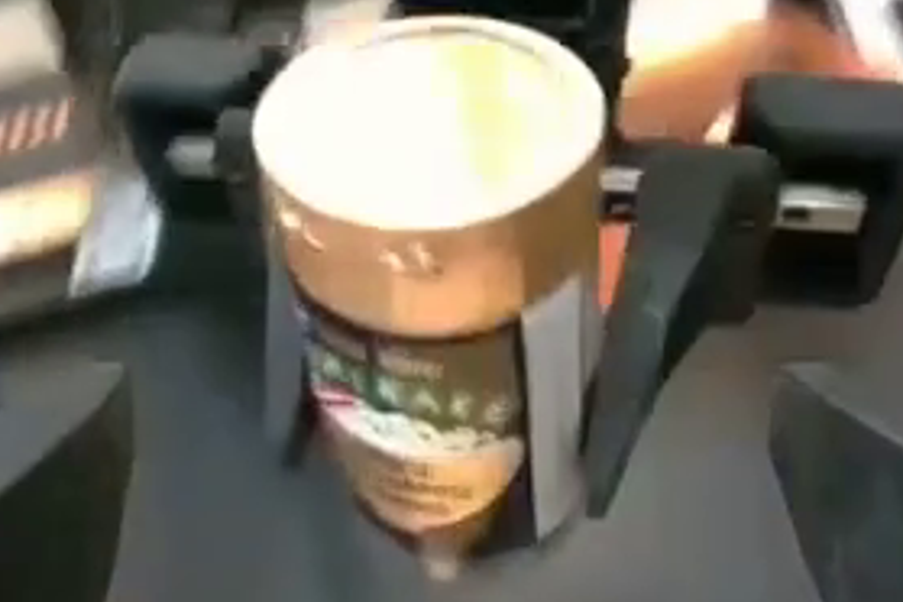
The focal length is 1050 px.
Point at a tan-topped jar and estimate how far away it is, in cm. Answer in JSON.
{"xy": [428, 121], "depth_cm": 16.5}
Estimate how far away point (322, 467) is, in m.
0.467
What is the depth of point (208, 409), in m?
0.517
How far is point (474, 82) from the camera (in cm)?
17.0
